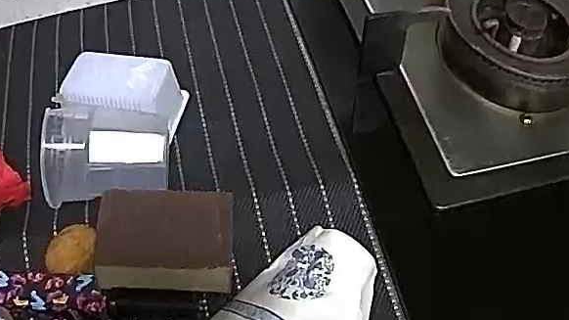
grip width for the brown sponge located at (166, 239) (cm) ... 7
